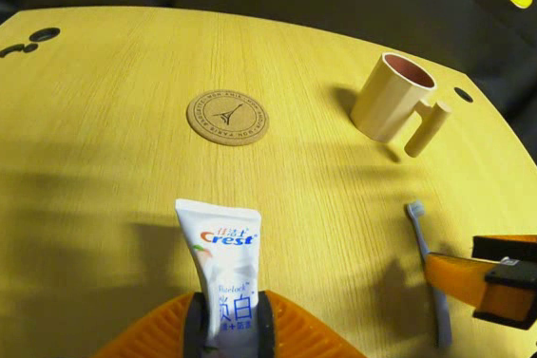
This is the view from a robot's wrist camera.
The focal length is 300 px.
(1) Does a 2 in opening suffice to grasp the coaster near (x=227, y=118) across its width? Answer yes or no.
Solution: no
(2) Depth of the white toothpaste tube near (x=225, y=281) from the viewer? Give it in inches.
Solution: About 4.8 in from the camera.
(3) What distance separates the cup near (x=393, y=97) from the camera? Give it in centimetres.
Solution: It's roughly 30.1 cm from the lens.
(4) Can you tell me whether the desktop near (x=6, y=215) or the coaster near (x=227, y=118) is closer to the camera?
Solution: I'd say the desktop.
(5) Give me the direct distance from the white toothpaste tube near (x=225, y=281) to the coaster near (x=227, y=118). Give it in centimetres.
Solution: The distance is about 24.1 cm.
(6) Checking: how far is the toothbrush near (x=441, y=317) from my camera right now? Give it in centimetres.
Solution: Around 21.1 cm.
